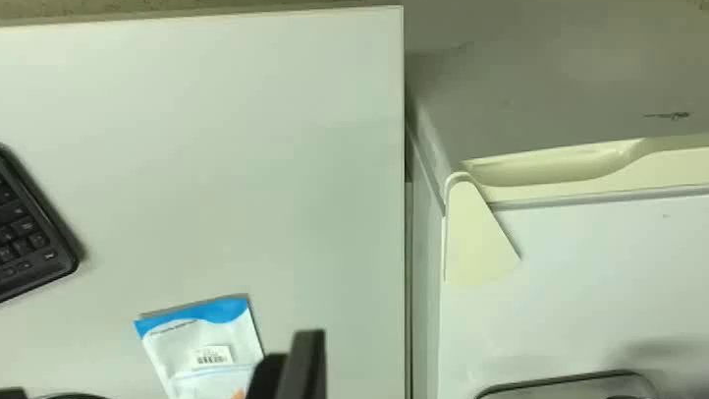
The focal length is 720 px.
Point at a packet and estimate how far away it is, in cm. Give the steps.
Position in the image: (206, 367)
Opposite edges: (158, 378), (263, 349)
Apparent size = √((263 − 158)² + (378 − 349)²) = 109 px
Actual size ≈ 13.9 cm
Depth = focal length × actual size / apparent size = 720 × 13.9 / 109 = 91.8 cm
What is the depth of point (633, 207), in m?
0.692
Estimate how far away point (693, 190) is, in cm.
69.1
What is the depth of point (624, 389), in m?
0.802
